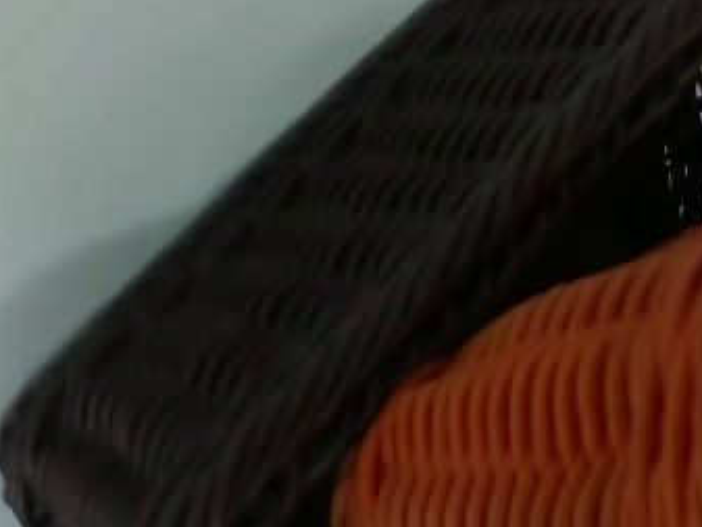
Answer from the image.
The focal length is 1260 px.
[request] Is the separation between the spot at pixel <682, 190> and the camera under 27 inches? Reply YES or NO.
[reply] YES
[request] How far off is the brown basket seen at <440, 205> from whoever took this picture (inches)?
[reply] roughly 10.0 inches
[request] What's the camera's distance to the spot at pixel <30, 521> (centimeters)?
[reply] roughly 27.2 centimeters
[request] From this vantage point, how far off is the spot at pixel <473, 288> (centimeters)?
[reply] roughly 23.6 centimeters
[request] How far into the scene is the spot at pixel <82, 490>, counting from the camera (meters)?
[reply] roughly 0.246 meters
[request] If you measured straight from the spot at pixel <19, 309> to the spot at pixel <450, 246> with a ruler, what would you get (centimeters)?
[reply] roughly 10.3 centimeters
